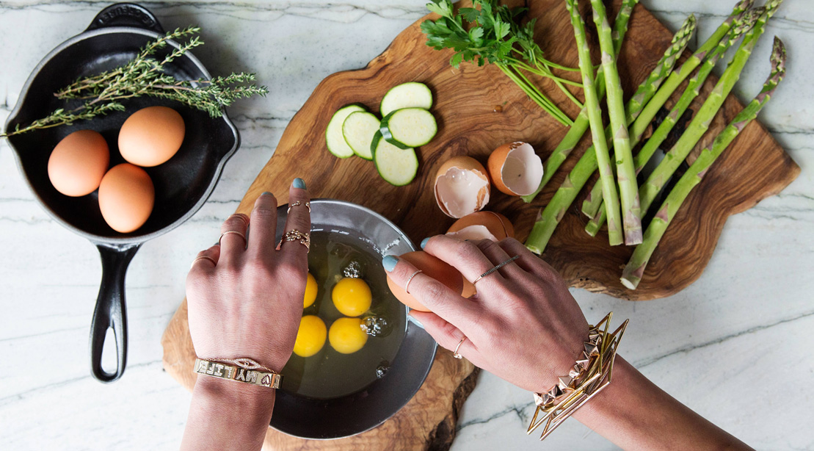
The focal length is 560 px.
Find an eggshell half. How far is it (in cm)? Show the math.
Position in the image: (431, 271)
Opposite edges: (390, 289), (456, 269)
Size in pixels = √((456 − 390)² + (289 − 269)²) = 69 px
Actual size ≈ 4.4 cm
Depth = focal length × actual size ÷ size in pixels = 560 × 4.4 ÷ 69 = 35.7 cm
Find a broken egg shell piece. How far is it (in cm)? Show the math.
Position in the image: (482, 227)
Opposite edges: (447, 231), (514, 226)
Size in pixels = √((514 − 447)² + (231 − 226)²) = 67 px
Actual size ≈ 4.9 cm
Depth = focal length × actual size ÷ size in pixels = 560 × 4.9 ÷ 67 = 41.0 cm
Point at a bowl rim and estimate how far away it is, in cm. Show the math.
Position in the image: (409, 322)
Opposite edges: (351, 203), (372, 427)
Size in pixels = √((372 − 351)² + (427 − 203)²) = 225 px
Actual size ≈ 16.6 cm
Depth = focal length × actual size ÷ size in pixels = 560 × 16.6 ÷ 225 = 41.3 cm
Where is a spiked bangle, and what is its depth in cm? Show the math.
Position in the image: (580, 378)
Opposite edges: (531, 433), (625, 320)
Size in pixels = √((625 − 531)² + (433 − 320)²) = 147 px
Actual size ≈ 9.1 cm
Depth = focal length × actual size ÷ size in pixels = 560 × 9.1 ÷ 147 = 34.7 cm
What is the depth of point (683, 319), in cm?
50.9
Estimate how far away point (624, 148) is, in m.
0.452
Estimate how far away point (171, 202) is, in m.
0.462
